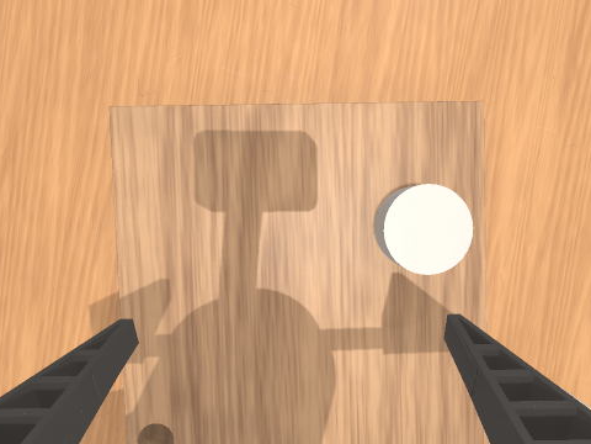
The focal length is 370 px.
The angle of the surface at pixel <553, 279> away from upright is 90°.
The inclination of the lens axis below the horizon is 88°.
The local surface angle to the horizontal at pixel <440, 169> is 0°.
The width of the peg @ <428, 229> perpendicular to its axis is 42 mm.
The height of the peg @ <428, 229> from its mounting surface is 20 mm.
